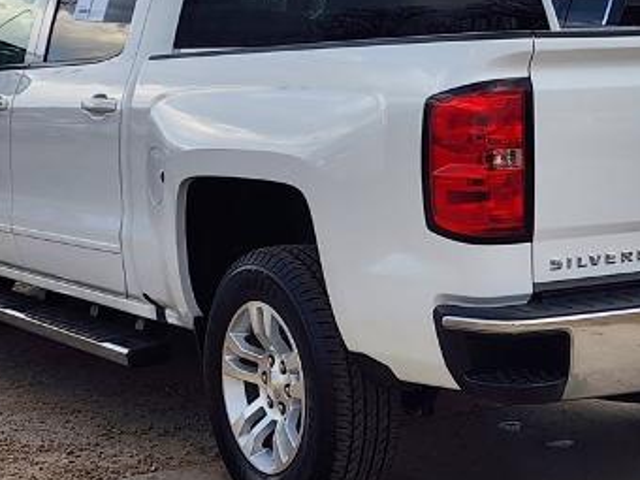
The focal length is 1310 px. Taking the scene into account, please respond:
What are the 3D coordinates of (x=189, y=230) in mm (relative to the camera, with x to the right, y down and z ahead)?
(-437, -32, 4431)

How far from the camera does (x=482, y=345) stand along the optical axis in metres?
3.26

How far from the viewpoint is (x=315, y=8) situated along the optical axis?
16.2 feet

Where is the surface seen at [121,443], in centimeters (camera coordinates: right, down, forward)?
(-75, 77, 503)

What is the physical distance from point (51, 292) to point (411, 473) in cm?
193

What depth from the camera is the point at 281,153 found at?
12.4 ft

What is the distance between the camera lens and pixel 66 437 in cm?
511

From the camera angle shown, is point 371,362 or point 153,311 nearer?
point 371,362

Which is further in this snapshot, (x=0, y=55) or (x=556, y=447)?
(x=0, y=55)

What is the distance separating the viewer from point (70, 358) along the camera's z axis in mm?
6418

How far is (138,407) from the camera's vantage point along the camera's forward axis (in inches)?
218

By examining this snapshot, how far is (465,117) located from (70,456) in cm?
235

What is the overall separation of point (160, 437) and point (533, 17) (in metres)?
2.27

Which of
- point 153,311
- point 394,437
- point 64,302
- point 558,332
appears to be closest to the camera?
point 558,332

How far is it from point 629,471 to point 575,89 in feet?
5.92

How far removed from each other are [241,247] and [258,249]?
35 centimetres

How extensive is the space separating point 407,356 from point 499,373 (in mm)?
273

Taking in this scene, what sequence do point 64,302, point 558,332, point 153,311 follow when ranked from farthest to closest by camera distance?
1. point 64,302
2. point 153,311
3. point 558,332

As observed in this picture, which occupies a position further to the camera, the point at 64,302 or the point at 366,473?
the point at 64,302

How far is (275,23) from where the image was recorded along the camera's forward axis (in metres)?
4.88

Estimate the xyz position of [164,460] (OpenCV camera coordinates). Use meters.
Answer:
(-0.56, 0.80, 4.81)

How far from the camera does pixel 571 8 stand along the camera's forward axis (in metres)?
16.5

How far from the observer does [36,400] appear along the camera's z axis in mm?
5665
